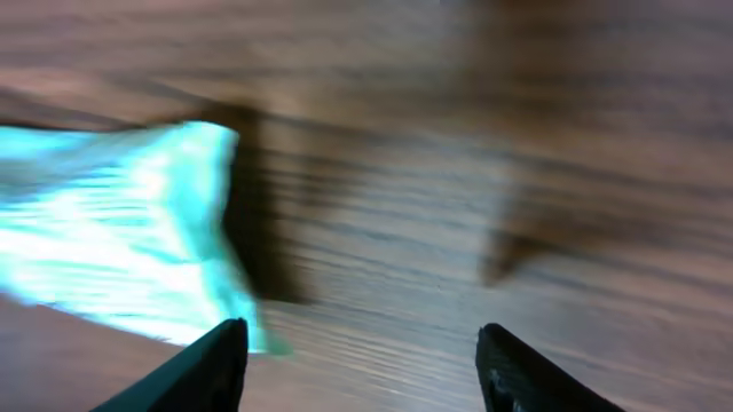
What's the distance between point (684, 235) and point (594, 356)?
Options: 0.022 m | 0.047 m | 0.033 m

0.047 m

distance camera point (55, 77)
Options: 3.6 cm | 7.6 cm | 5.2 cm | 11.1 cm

11.1 cm

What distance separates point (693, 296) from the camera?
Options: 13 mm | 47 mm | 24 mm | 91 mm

91 mm

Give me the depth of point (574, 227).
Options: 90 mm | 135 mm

90 mm

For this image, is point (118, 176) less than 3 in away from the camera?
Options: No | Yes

No

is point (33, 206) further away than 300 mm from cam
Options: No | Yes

No

